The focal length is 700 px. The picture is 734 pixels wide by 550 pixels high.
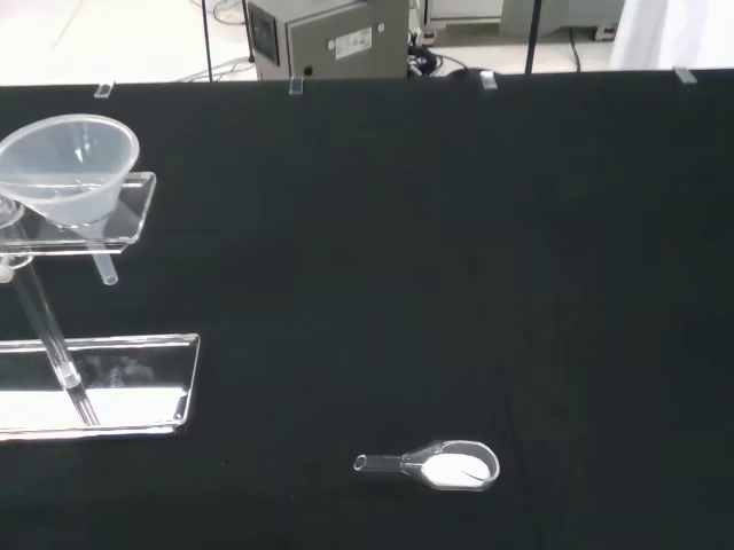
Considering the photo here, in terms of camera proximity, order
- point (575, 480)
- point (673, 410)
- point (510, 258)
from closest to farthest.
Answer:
point (575, 480) → point (673, 410) → point (510, 258)

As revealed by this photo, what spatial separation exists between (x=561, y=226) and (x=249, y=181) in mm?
348

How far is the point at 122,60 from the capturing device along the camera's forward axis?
2298 mm

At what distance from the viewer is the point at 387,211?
0.757 meters

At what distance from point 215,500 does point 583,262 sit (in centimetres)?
41.2

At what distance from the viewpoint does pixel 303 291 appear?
66.6cm

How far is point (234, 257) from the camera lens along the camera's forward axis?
27.64 inches

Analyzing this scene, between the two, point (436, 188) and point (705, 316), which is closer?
point (705, 316)

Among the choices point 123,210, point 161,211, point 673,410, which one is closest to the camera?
point 123,210

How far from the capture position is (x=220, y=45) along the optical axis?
7.750 ft

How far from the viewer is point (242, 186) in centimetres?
79.1

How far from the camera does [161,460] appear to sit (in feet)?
1.742

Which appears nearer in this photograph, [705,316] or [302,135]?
[705,316]

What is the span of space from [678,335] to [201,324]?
425 mm

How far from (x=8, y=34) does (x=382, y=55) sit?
58.32 inches

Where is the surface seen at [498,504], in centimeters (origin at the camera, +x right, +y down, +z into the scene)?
(9.2, 16.4, 50.5)

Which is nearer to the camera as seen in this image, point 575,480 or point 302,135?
point 575,480

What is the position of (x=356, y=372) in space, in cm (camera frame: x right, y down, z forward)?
(-1.2, 8.2, 59.2)

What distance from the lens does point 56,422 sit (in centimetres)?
55.6

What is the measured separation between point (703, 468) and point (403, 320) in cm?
26.5

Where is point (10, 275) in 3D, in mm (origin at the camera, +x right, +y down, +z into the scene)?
(-238, 0, 469)

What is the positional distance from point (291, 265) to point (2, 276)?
28.2cm

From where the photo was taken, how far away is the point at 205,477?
0.520 meters
